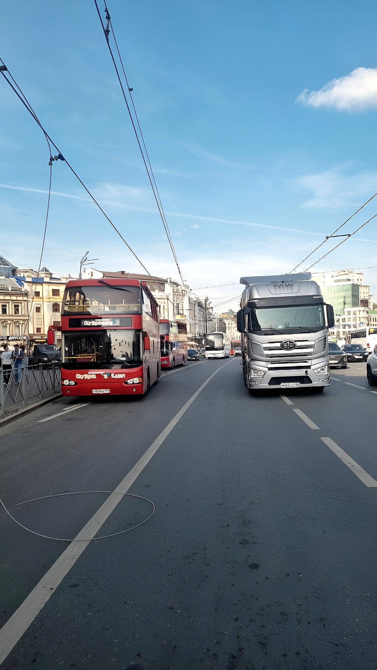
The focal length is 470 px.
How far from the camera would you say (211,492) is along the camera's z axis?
5.11 m

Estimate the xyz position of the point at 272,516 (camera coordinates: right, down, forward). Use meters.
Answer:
(0.77, 1.67, 4.36)

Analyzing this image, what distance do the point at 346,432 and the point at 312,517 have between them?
429 cm

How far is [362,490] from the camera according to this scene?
5004 millimetres

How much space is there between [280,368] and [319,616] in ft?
35.6

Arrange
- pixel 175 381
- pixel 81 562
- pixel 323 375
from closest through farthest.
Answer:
pixel 81 562
pixel 323 375
pixel 175 381

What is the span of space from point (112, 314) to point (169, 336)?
20.6m

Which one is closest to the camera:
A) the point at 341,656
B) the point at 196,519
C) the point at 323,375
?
the point at 341,656

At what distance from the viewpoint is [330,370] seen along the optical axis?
28281 millimetres

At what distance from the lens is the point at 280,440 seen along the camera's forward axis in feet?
25.3

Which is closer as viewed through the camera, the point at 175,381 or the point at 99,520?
the point at 99,520

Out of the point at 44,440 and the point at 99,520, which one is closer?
the point at 99,520

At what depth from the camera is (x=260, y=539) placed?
385 centimetres

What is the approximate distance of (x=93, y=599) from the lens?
2998 millimetres

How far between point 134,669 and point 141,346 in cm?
1202

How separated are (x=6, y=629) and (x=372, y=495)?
3.64 m

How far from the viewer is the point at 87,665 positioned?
2.42 m

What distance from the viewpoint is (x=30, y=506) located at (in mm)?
4855

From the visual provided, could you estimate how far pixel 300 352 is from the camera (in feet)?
43.8

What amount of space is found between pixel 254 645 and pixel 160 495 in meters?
2.62

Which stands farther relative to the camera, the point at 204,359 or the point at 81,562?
the point at 204,359

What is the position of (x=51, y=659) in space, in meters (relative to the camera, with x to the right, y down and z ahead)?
(-0.72, 1.70, 2.47)

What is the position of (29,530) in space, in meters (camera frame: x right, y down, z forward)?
(-1.41, 1.74, 4.20)
